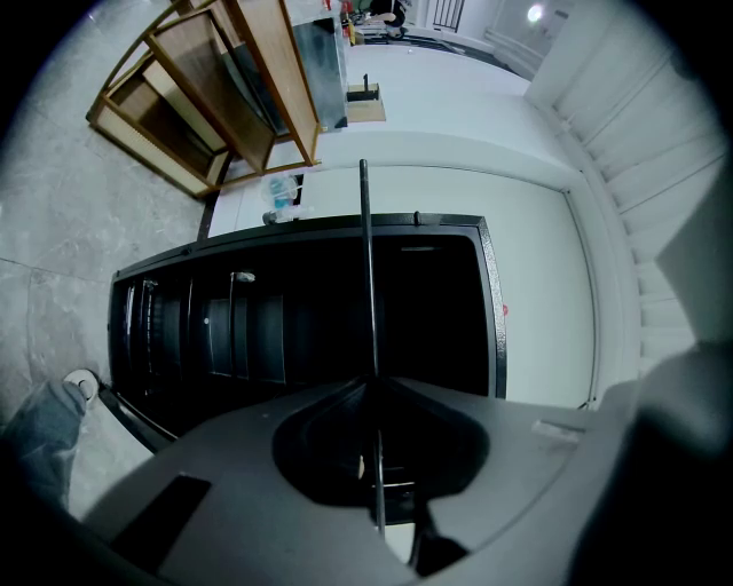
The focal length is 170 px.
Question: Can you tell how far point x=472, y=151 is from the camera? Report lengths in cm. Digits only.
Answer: 71.7

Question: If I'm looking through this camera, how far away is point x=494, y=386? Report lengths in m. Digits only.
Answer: 0.185

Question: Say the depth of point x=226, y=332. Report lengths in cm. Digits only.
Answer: 46.1

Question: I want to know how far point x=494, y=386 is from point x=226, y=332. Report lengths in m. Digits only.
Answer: 0.686

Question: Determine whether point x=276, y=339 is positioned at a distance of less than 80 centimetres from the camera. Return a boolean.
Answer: true

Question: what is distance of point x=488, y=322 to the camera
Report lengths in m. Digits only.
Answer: 0.199

